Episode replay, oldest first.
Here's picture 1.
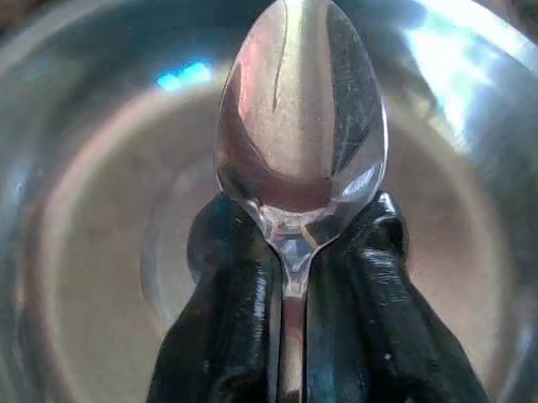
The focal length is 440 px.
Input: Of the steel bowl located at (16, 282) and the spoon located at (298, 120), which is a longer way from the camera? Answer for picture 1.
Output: The steel bowl.
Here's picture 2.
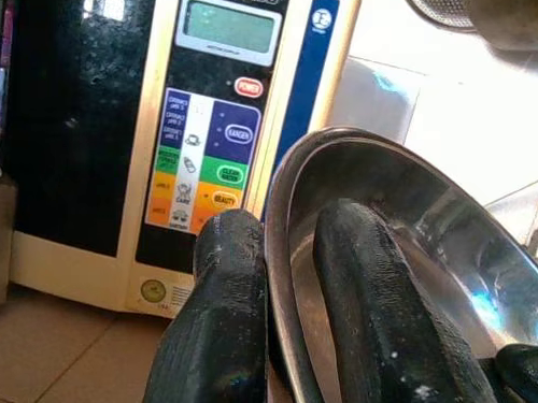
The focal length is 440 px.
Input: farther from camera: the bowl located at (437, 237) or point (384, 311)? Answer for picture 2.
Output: The bowl located at (437, 237).
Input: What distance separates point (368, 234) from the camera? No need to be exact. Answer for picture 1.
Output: 0.08 meters.
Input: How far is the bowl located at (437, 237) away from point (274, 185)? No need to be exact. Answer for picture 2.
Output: 0.13 meters.
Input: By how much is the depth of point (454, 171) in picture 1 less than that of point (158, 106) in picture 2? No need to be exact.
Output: 0.16 meters.
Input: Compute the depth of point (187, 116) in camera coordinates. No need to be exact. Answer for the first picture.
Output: 0.16 meters.
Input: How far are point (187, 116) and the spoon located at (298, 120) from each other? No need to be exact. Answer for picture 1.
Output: 0.07 meters.
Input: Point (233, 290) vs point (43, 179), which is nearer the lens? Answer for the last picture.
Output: Point (233, 290).
